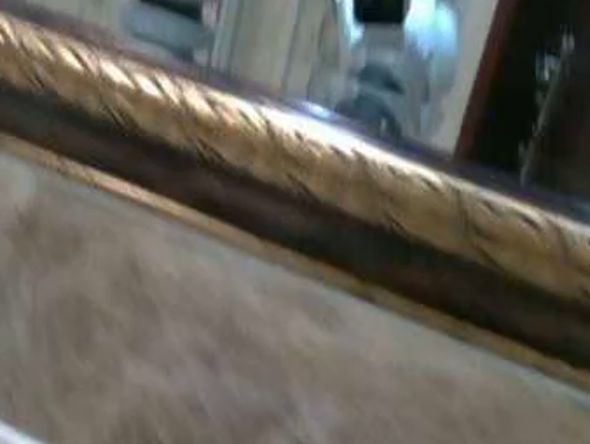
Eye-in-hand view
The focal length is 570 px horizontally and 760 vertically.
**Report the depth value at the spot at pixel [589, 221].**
around 0.253 m

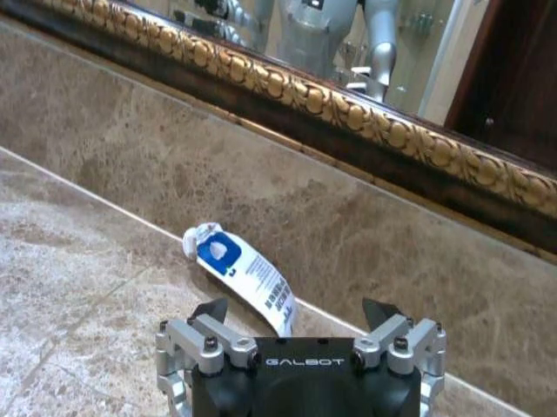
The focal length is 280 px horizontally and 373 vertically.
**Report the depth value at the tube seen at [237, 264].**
around 0.293 m

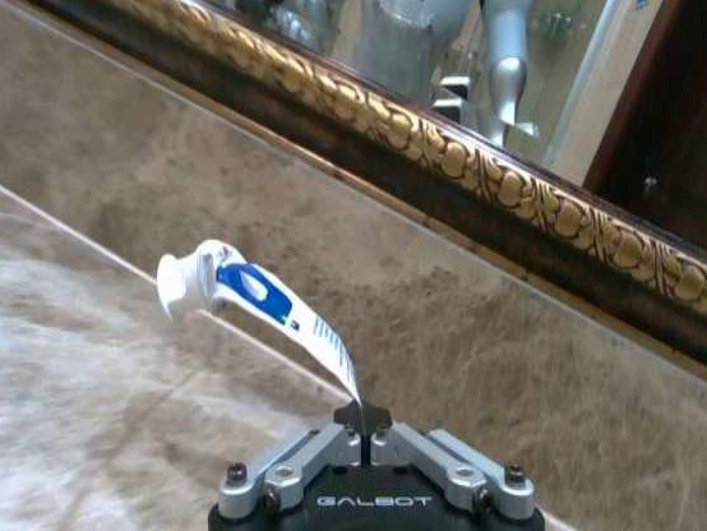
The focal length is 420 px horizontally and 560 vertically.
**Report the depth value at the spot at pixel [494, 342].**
around 0.310 m

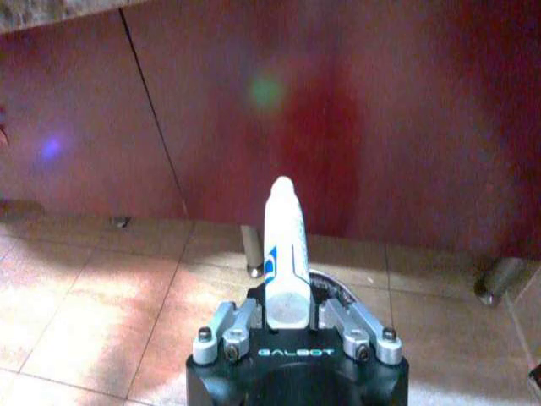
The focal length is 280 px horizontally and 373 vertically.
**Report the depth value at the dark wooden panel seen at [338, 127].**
around 0.452 m

